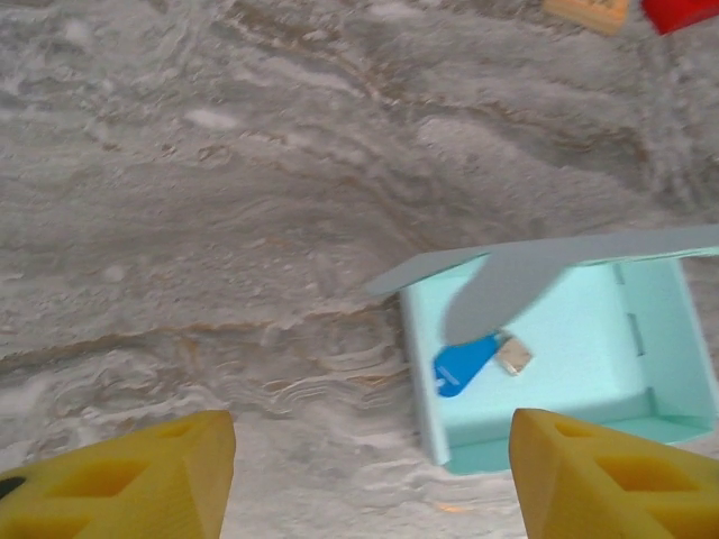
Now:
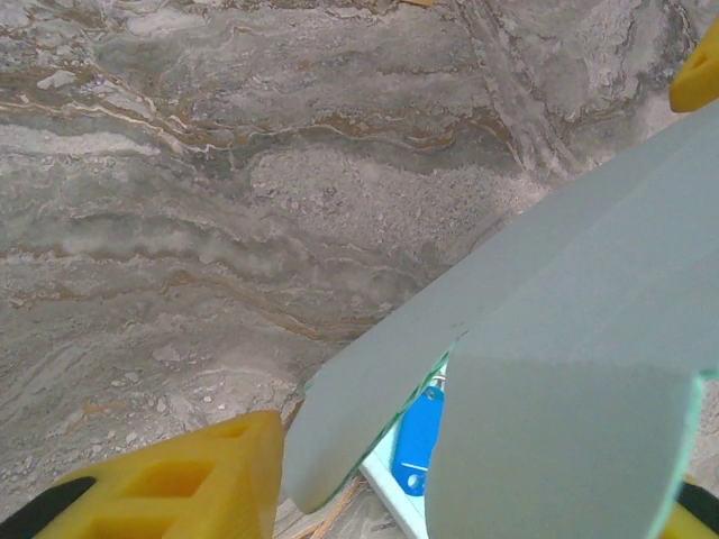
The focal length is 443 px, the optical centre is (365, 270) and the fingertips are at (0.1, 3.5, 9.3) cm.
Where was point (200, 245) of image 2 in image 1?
[369, 164]
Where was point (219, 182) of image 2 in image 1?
[395, 127]
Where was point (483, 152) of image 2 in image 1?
[615, 164]
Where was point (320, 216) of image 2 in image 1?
[460, 171]
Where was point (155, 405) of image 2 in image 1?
[307, 254]
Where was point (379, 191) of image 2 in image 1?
[512, 168]
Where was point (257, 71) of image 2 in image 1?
[449, 57]
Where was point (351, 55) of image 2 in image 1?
[525, 61]
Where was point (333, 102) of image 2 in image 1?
[498, 93]
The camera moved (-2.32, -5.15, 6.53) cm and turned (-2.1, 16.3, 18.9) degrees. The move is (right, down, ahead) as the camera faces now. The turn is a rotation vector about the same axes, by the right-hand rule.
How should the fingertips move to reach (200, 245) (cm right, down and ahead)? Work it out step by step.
Same point in image 1: (369, 164)
Lens distortion: small
Without the rotation = (369, 164) rotated by (2.1, -16.3, -18.9) degrees = (201, 167)
Shift in y = 167 - 245 = -78 px
Pixels from centre = 167 - 270 = -103 px
Depth = (focal length * move down - pixels from centre * move ahead) / shift = (443 * (-5.15) - (-103) * 6.53) / (-78) = (-2281.45 - (-672.59)) / (-78) = -1608.86 / (-78) = 20.6 cm
Right of the camera = (x - centre x) * depth / focal length = (200 - 365) * 20.6 / 443 = -7.7 cm
Down from the camera = (y - centre y) * depth / focal length = (245 - 270) * 20.6 / 443 = -1.2 cm
From the fingertips = (right, down, depth) - fingertips = (-7.7, -1.2, 20.6) - (0.1, 3.5, 9.3) = (-7.8, -4.7, 11.3) cm
Would the fingertips close on that exact spot? no
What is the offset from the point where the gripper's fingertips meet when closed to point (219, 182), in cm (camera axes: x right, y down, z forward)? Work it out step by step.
Same point in image 1: (395, 127)
Lens distortion: small
Without the rotation = (395, 127) rotated by (2.1, -16.3, -18.9) degrees = (215, 123)
Shift in y = 123 - 182 = -59 px
Pixels from centre = 123 - 270 = -147 px
Depth = (focal length * move down - pixels from centre * move ahead) / shift = (443 * (-5.15) - (-147) * 6.53) / (-59) = (-2281.45 - (-959.91)) / (-59) = -1321.54 / (-59) = 22.4 cm
Right of the camera = (x - centre x) * depth / focal length = (219 - 365) * 22.4 / 443 = -7.4 cm
Down from the camera = (y - centre y) * depth / focal length = (182 - 270) * 22.4 / 443 = -4.4 cm
From the fingertips = (right, down, depth) - fingertips = (-7.4, -4.4, 22.4) - (0.1, 3.5, 9.3) = (-7.5, -7.9, 13.1) cm
Would the fingertips close on that exact spot? no
